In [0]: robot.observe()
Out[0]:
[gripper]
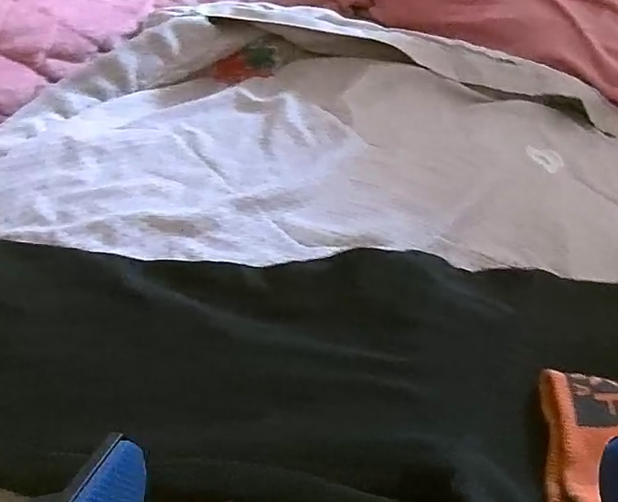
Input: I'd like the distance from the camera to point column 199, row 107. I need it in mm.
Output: about 392 millimeters
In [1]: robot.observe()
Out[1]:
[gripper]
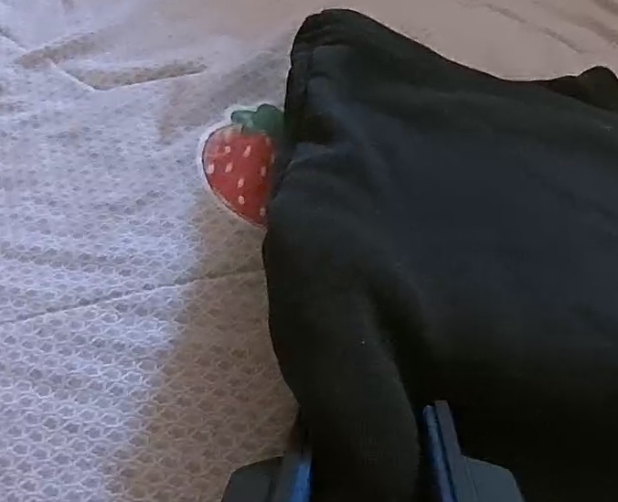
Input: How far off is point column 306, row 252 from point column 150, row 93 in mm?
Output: about 137 millimeters
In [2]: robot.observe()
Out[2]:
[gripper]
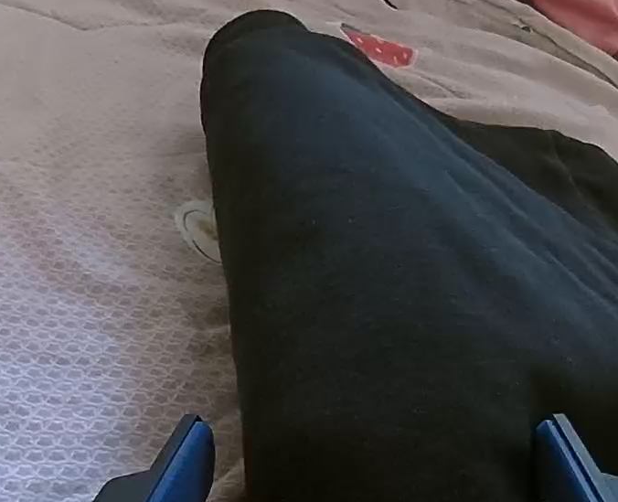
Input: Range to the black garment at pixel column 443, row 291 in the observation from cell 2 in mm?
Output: about 116 millimeters
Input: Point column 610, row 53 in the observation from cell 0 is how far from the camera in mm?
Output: about 489 millimeters
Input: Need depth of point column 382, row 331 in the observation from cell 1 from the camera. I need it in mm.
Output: about 120 millimeters
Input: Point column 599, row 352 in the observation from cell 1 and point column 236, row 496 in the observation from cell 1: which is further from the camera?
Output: point column 599, row 352 in the observation from cell 1
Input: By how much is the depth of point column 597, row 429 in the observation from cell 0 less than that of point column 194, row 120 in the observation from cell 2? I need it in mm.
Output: 48 millimeters
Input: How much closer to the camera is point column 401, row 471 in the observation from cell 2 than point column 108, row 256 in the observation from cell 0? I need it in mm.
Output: 171 millimeters
